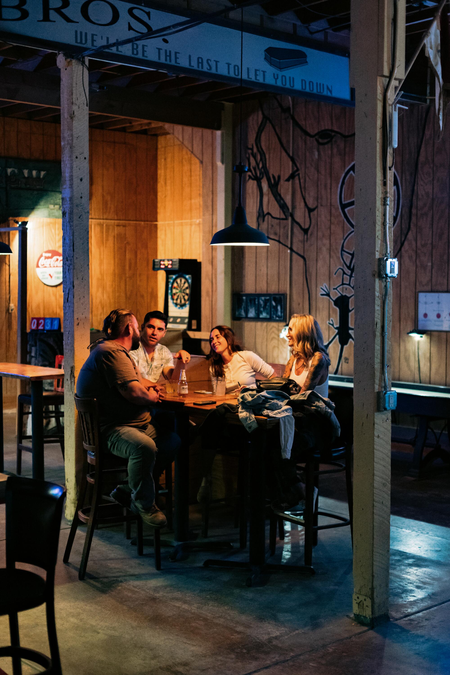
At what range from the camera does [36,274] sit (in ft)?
33.2

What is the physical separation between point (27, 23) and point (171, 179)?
626 cm

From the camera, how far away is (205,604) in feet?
12.8

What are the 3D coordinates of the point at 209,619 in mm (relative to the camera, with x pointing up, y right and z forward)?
(-1377, -74, 3717)

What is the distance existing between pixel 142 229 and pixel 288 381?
6765mm

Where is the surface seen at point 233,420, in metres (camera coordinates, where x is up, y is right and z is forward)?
(-0.47, 0.05, 4.32)

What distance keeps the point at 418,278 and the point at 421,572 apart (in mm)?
3678

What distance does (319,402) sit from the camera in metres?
4.38

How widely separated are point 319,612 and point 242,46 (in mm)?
3887

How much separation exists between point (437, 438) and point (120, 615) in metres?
4.27

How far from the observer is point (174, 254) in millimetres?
10852

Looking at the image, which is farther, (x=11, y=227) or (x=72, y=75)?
(x=11, y=227)

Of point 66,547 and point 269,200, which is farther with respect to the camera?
point 269,200

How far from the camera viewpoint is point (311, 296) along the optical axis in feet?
27.9

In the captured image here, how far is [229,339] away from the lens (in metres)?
5.53

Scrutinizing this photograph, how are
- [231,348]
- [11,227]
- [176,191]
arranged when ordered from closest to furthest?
[231,348] < [11,227] < [176,191]

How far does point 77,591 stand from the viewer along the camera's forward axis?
161 inches

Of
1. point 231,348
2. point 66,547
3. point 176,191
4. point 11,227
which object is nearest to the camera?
point 66,547

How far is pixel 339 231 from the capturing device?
8.18 metres

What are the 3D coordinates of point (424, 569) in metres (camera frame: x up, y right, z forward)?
(-1.36, 1.17, 4.46)

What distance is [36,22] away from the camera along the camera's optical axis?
4.71 metres

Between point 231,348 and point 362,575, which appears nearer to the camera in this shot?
point 362,575

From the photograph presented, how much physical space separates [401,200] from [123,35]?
3568 millimetres
